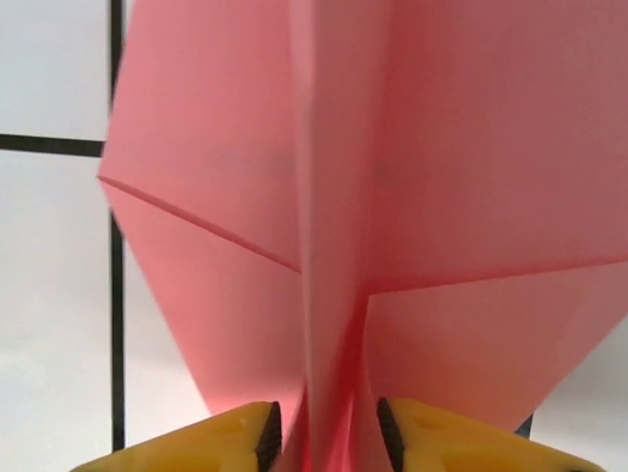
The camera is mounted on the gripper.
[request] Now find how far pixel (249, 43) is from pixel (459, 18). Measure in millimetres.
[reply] around 42 mm
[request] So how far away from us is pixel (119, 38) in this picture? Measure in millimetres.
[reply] around 109 mm
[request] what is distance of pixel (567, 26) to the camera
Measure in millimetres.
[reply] around 86 mm
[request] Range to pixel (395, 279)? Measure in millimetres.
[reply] around 98 mm
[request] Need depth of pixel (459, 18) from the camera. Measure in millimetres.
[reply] around 89 mm
